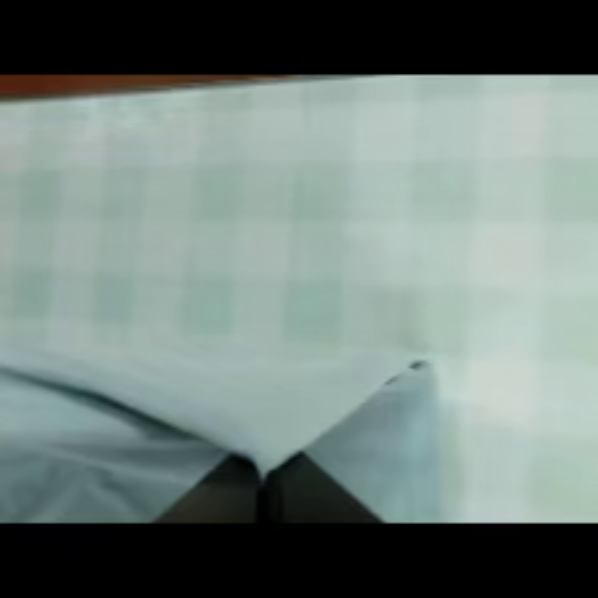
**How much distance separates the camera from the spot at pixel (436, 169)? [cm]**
38.9 cm

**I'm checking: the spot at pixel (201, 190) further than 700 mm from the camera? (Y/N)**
N

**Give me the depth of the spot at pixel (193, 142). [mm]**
453 mm

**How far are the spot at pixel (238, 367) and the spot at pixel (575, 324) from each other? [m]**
0.211 m

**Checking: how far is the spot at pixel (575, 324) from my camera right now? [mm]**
353 mm

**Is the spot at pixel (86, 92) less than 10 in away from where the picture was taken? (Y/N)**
N

